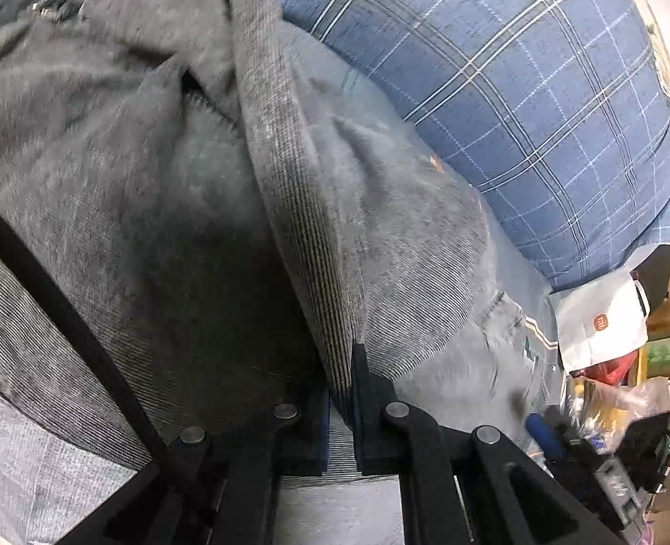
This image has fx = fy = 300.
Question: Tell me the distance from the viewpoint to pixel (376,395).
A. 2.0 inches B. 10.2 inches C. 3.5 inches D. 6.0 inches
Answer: C

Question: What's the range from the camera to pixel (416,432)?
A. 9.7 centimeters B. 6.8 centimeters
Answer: B

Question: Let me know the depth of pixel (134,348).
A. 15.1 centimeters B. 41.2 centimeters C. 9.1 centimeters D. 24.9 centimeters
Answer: C

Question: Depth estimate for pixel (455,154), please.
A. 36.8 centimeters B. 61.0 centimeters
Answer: A

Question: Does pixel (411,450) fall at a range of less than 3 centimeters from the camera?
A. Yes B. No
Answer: B

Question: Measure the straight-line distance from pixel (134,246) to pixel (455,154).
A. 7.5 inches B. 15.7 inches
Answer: B

